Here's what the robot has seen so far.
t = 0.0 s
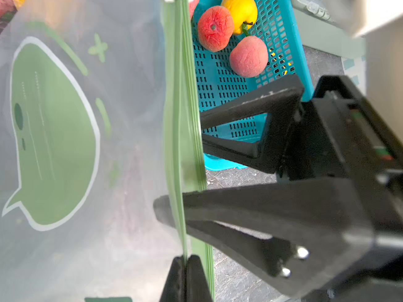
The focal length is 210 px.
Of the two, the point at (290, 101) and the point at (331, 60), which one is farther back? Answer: The point at (331, 60), it's more distant.
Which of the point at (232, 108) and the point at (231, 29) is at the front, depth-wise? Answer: The point at (232, 108) is closer.
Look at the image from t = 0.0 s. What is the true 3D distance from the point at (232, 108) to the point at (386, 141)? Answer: About 7 centimetres.
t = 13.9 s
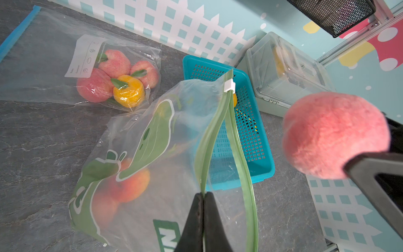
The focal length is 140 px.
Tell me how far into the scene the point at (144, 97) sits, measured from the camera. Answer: That's 36 centimetres.
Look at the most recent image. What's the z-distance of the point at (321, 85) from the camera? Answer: About 56 centimetres.
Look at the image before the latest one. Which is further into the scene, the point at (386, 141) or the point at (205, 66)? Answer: The point at (205, 66) is deeper.
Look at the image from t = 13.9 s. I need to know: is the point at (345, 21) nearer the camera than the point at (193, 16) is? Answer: yes
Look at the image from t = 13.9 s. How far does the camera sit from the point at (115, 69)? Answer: About 35 centimetres from the camera.
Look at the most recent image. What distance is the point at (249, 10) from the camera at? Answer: 49 centimetres or so.
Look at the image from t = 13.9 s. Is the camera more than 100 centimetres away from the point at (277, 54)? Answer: no
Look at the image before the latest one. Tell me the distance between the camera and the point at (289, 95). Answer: I'd estimate 12 centimetres.
